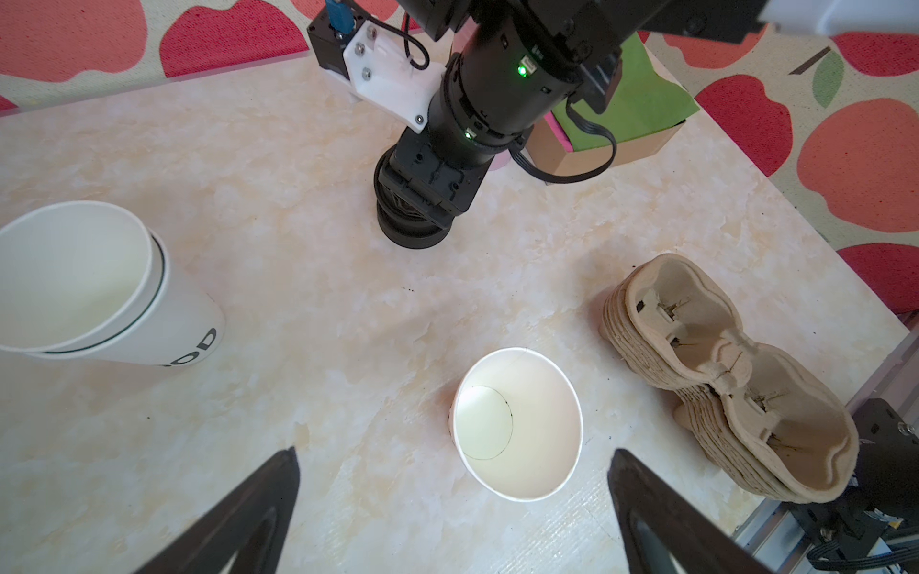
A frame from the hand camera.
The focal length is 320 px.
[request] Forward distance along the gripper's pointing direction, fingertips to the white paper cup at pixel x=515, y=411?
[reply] 16.0 cm.
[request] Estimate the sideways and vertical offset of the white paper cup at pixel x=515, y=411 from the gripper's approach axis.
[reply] Right by 5.9 cm; down by 15.5 cm.
